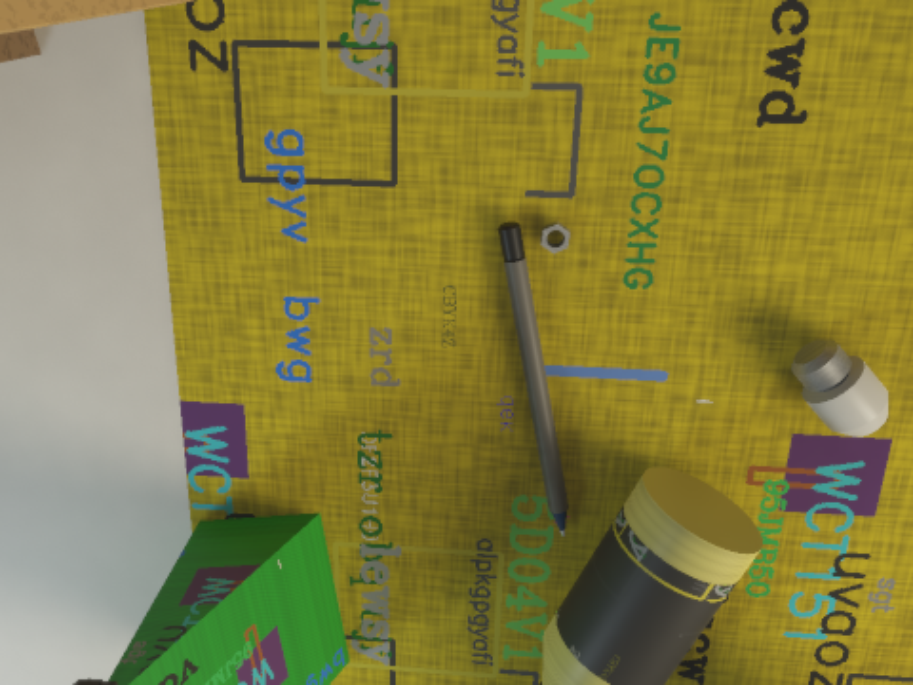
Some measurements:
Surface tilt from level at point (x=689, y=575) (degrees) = 4
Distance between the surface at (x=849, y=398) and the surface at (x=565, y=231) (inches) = 5
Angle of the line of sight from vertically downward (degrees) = 22
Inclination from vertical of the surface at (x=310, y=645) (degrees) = 24
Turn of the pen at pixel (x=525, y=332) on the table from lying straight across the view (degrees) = 79
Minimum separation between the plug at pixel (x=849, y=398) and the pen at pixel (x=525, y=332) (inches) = 3
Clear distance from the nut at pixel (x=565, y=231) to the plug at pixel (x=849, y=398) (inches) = 4
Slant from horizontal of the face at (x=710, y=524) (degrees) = 90
